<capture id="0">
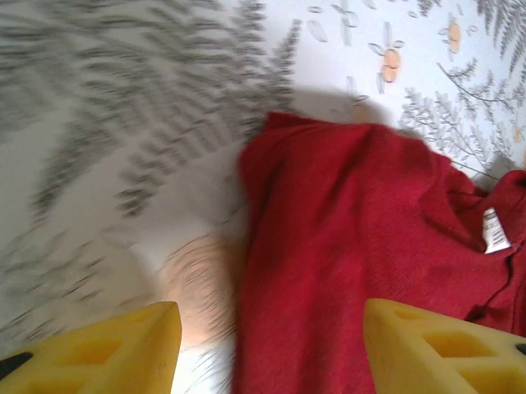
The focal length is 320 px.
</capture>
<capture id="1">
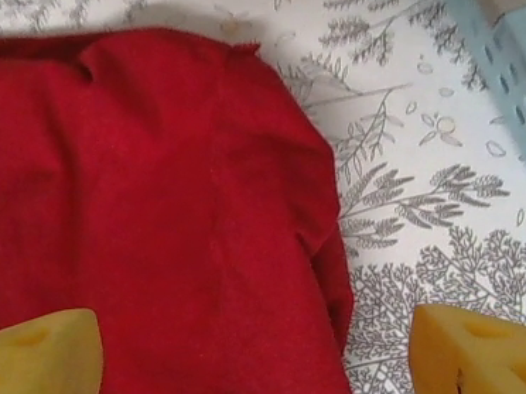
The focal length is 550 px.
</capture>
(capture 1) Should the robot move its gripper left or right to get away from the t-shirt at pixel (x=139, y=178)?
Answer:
right
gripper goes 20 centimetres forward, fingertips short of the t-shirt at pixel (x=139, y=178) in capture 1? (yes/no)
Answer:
no
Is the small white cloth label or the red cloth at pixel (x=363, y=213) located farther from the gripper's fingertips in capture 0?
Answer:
the small white cloth label
